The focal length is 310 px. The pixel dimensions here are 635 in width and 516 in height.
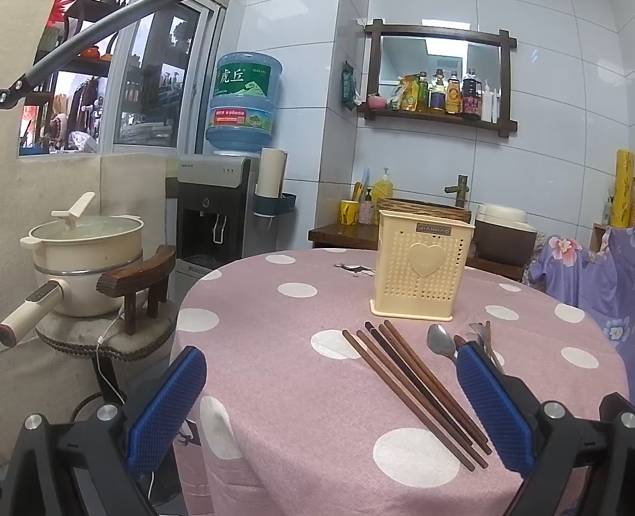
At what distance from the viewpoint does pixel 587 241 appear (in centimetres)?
110.3

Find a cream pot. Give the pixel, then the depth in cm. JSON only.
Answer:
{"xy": [87, 262], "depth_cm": 47.2}

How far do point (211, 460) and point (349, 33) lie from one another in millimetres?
1528

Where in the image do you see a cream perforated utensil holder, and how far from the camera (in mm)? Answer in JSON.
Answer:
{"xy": [422, 265], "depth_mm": 438}

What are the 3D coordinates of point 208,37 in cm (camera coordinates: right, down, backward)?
(-48.8, -95.7, -104.4)

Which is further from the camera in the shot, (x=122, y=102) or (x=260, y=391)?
(x=122, y=102)

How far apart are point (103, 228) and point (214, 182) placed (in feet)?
1.508

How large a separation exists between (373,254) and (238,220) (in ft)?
1.542

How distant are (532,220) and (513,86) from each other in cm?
66.5

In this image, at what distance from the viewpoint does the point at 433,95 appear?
120.6 cm

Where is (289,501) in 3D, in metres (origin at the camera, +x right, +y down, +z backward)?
(-0.024, 0.188, -0.186)

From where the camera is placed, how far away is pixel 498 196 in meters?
1.264

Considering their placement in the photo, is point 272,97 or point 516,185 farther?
point 516,185

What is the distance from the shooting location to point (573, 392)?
253mm

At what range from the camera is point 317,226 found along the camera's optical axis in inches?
49.02

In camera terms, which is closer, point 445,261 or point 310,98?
point 445,261

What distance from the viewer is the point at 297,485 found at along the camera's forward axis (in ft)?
0.610

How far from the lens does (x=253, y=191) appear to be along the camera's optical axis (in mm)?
1044

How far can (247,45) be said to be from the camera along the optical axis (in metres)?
1.181

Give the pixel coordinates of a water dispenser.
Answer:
[214,211]
